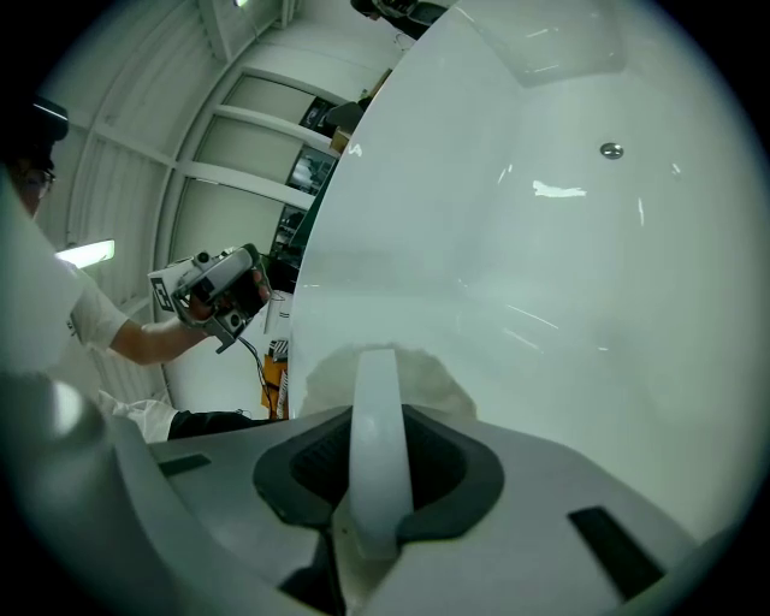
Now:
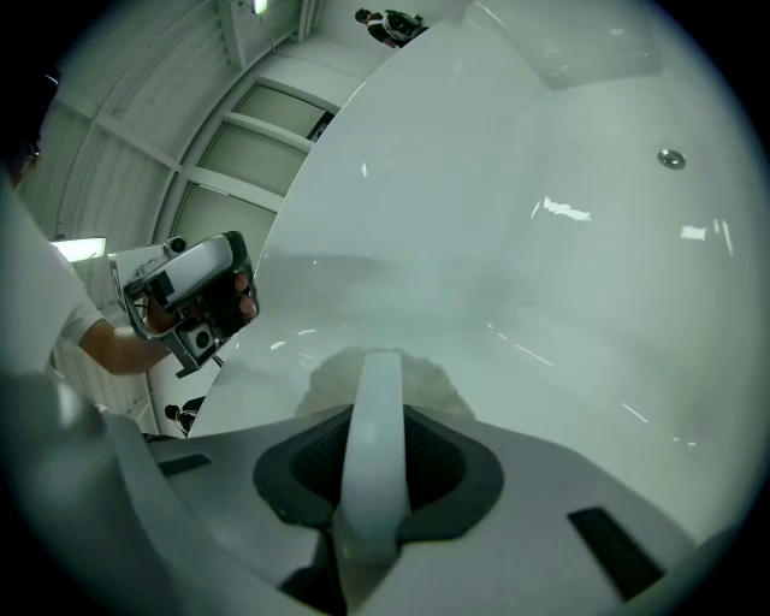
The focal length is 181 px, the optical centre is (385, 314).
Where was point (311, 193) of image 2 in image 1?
[334, 197]
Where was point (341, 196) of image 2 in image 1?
[352, 198]
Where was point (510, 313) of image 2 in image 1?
[470, 270]
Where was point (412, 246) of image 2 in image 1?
[400, 228]
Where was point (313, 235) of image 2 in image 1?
[337, 224]
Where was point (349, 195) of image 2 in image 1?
[358, 197]
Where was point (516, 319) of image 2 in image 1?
[475, 274]
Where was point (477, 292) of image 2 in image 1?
[446, 257]
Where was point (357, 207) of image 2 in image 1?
[364, 204]
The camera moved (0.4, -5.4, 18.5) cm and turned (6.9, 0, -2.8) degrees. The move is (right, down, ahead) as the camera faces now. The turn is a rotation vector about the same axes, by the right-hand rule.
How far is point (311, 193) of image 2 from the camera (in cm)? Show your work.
Same point in image 1: (334, 197)
Lens distortion: too large to triangulate
Estimated depth ≈ 24.7 cm
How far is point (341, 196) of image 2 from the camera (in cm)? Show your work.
Same point in image 1: (352, 198)
Lens distortion: too large to triangulate
Estimated depth ≈ 27.1 cm
